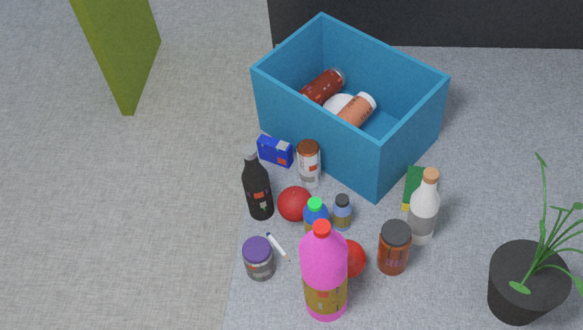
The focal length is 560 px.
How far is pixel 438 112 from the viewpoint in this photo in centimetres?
130.8

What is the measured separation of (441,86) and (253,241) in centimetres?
53.3

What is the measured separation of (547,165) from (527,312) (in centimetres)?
46.3

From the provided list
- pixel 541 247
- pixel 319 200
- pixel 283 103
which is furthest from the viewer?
pixel 283 103

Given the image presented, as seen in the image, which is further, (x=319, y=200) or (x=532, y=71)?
(x=532, y=71)

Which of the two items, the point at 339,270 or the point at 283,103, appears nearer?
the point at 339,270

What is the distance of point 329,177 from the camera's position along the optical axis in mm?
1367

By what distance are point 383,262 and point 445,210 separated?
8.95 inches

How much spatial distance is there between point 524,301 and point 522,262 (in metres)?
0.080

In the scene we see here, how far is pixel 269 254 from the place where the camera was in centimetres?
114.6

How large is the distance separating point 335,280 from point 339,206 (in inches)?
9.24

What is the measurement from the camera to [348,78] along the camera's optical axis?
149.6 cm

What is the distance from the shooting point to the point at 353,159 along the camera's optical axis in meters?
1.242

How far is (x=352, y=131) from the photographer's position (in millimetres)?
1171

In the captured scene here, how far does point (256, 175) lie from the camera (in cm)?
118.1

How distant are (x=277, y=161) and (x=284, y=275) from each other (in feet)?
0.997

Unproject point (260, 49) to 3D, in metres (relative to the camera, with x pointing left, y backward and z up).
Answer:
(0.156, -2.844, 0.589)

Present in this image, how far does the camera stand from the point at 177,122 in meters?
2.583

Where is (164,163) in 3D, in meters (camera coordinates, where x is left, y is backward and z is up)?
(0.556, -2.441, 0.008)

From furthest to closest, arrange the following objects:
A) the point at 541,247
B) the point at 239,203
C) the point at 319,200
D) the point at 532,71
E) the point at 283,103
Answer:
the point at 239,203 → the point at 532,71 → the point at 283,103 → the point at 319,200 → the point at 541,247

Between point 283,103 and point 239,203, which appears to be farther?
point 239,203

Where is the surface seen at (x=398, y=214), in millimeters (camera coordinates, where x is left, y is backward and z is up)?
(-248, -1290, -114)

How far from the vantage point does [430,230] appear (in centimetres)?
119.4
